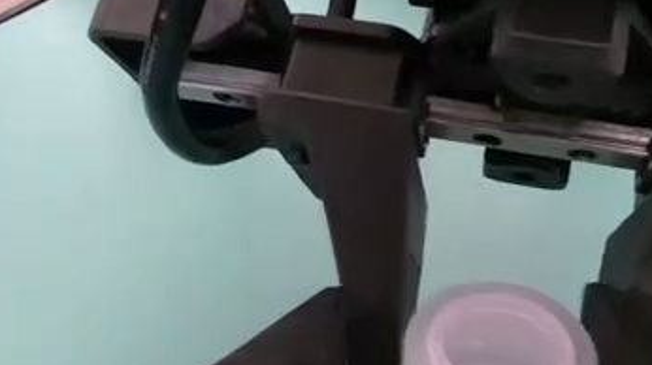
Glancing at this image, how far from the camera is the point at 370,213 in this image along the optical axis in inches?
4.12

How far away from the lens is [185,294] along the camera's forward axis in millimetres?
195

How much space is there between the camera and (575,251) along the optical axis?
21.5 centimetres

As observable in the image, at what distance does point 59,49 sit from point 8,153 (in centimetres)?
7.4

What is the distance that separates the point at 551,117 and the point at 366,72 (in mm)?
37

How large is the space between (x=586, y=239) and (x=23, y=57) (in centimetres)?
25.1

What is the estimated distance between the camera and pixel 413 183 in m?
0.11

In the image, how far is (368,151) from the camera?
103mm

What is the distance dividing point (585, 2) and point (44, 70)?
0.24 meters

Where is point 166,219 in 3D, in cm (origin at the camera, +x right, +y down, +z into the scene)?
(-5.4, 1.3, 21.8)

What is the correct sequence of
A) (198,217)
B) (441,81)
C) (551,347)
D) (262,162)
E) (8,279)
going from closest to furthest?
(551,347) < (441,81) < (8,279) < (198,217) < (262,162)

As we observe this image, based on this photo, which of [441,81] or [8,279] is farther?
[8,279]

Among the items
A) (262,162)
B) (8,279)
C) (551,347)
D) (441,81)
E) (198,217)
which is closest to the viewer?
(551,347)

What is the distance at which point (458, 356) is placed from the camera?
0.310ft

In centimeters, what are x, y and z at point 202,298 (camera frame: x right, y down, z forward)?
(-3.7, 3.6, 19.4)

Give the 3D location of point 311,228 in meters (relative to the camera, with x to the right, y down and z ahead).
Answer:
(-0.004, 0.017, 0.219)

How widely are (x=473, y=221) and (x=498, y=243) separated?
0.044ft

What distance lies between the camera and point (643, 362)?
0.08 meters

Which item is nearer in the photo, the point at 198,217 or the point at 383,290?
the point at 383,290

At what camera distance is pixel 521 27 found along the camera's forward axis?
0.332ft

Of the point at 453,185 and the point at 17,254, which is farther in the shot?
the point at 453,185

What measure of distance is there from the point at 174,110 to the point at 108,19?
0.084 feet

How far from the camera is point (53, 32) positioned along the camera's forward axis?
0.31 meters
